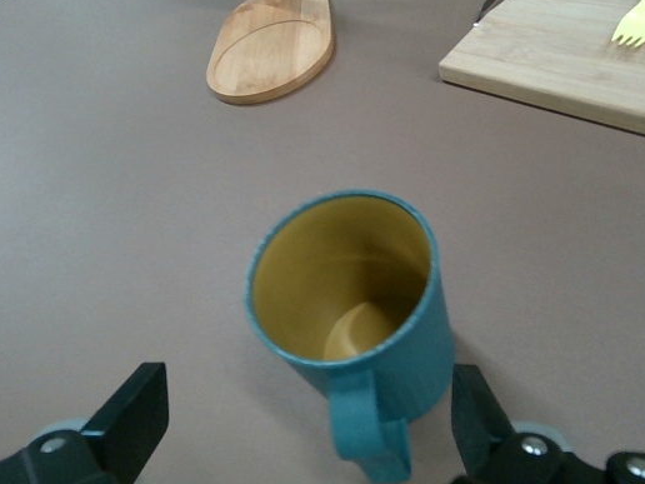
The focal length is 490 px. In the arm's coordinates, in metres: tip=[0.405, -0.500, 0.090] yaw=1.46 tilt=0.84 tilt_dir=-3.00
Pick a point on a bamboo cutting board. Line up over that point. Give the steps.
Bamboo cutting board: at (540, 50)
Where the gripper would land: (320, 404)
Error right in the image ≈ 0.152 m
Error up in the image ≈ 0.272 m
Image right, in the arm's axes = (cos(yaw), sin(yaw)) = (cos(1.46), sin(1.46)) = (0.111, 0.994)
Image up, in the arm's axes = (-sin(yaw), cos(yaw)) = (-0.994, 0.111)
Move = error right × image right + error up × image up = 0.152 × (0.111, 0.994) + 0.272 × (-0.994, 0.111) = (-0.253, 0.181) m
New position = tip + move = (0.405, -0.500) + (-0.253, 0.181) = (0.152, -0.319) m
Distance to move = √((-0.253)² + 0.181²) = 0.311 m
Already lined up (within 0.02 m)? 0.311 ≥ 0.02, so no
